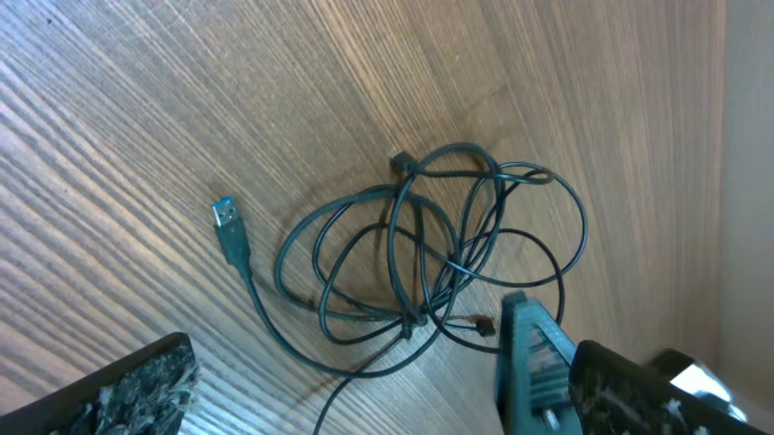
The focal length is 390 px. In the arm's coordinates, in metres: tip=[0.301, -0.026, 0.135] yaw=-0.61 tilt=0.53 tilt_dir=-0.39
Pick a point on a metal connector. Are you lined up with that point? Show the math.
Metal connector: at (224, 207)
Spot straight below the gripper: (250, 197)
Gap right in the picture ≈ -0.015 m
Gap up in the picture ≈ -0.003 m
Picture right, in the arm's axes = (cos(yaw), sin(yaw)) = (cos(-0.61), sin(-0.61)) = (0.820, -0.573)
Picture up, in the arm's axes = (-sin(yaw), cos(yaw)) = (0.573, 0.820)
Move = gap right × picture right + gap up × picture up = -0.015 × (0.820, -0.573) + (-0.003) × (0.573, 0.820) = (-0.014, 0.006) m
New position = tip + move = (0.301, -0.026) + (-0.014, 0.006) = (0.287, -0.020) m
Distance to move = √((-0.014)² + 0.006²) = 0.015 m
Lined up (within 0.02 m)? 0.015 < 0.02, so yes
